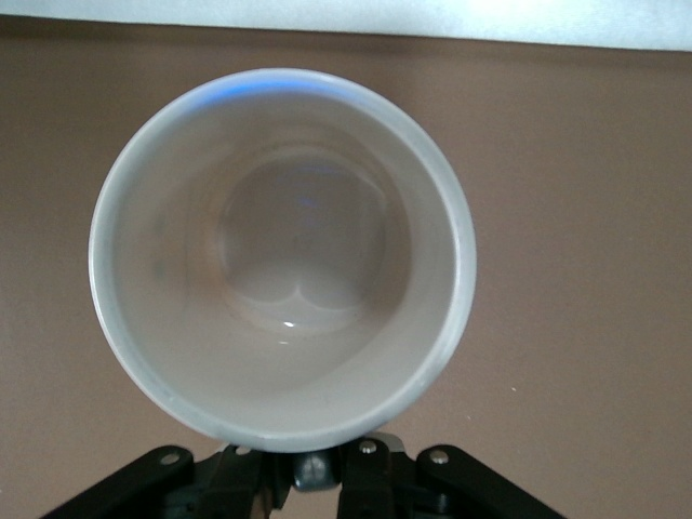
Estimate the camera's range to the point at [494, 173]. 7.3 in.
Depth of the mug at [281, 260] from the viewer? 7.2 in.
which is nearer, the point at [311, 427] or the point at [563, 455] The point at [311, 427].
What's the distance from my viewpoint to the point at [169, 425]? 8.1 in.
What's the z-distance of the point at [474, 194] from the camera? 7.3 in.
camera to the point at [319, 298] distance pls 7.3 in.
